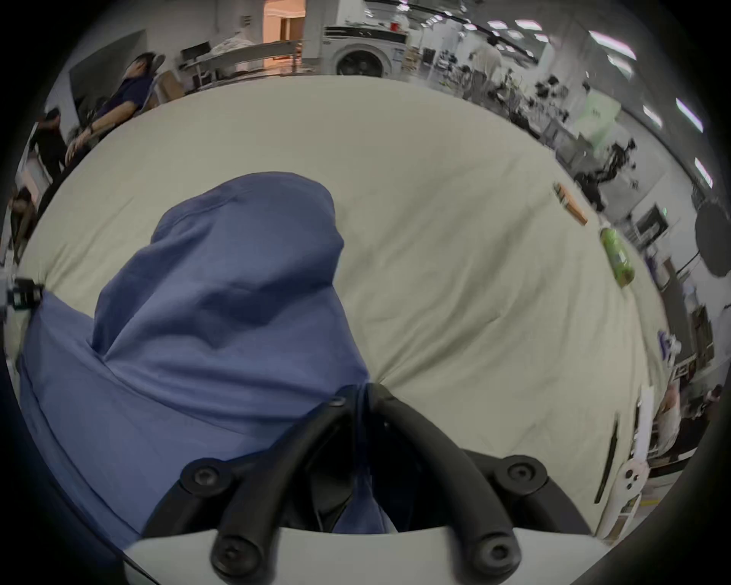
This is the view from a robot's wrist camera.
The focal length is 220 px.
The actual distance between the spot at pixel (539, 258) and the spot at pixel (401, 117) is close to 300 mm.
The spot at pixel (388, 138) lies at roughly 229 mm from the camera.
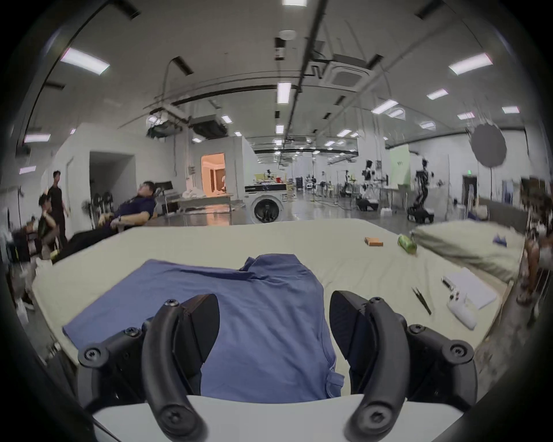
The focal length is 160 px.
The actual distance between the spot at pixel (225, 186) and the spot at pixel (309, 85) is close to 5900 mm.
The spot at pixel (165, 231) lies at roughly 1031 mm from the camera.
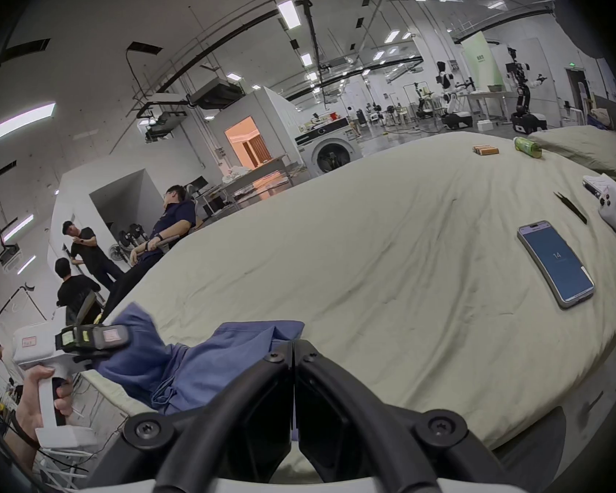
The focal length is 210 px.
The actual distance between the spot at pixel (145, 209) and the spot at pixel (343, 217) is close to 6710 mm.
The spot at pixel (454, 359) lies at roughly 153 mm from the camera.
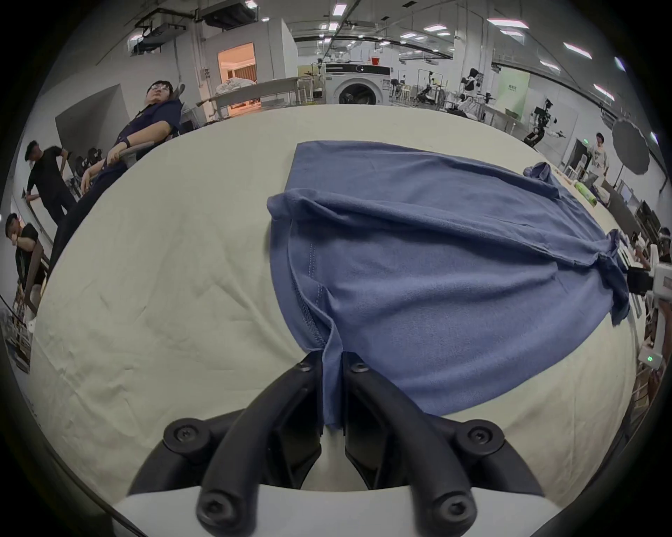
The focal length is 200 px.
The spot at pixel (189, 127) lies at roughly 3425 mm from the camera.
